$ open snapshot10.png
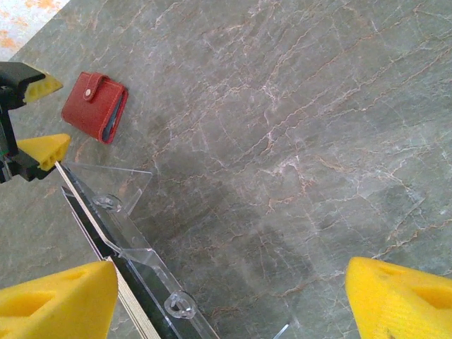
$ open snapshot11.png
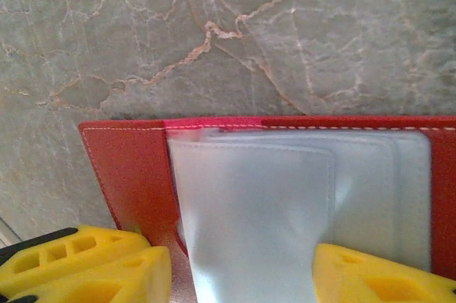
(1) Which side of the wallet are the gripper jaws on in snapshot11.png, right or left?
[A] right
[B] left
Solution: B
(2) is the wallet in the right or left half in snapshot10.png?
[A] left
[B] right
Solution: A
